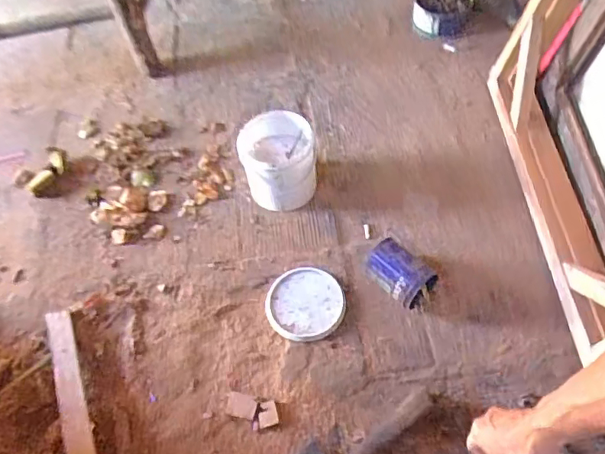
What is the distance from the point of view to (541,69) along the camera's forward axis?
53.89 inches

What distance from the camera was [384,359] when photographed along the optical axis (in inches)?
45.94

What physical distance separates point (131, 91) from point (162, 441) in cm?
97.1

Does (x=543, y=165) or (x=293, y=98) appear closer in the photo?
(x=543, y=165)

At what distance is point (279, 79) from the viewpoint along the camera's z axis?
5.081 ft

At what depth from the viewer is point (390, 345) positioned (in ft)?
3.845

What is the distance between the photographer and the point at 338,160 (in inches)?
58.04

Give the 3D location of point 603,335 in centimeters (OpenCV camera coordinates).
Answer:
(59.7, 21.6, 104.8)

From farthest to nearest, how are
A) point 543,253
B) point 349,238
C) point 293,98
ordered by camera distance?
point 293,98 > point 349,238 > point 543,253

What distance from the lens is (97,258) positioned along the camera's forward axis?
4.233 ft

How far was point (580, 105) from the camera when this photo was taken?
4.035 feet

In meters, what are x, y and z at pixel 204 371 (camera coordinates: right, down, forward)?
(-0.223, 0.328, 1.196)

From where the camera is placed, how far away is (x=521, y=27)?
131.2 centimetres

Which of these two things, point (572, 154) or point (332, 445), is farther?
point (572, 154)

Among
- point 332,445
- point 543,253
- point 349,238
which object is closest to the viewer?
point 332,445

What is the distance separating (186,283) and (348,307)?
1.303ft

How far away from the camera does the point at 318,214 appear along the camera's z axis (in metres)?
1.345

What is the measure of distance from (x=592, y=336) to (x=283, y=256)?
68.8 cm

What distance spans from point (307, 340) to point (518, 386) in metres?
0.457

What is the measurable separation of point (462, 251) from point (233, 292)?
21.75 inches

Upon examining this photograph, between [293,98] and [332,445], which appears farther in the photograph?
[293,98]

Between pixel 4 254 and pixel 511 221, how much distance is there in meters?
1.259

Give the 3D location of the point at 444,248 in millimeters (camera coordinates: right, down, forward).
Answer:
(334, 49, 1242)
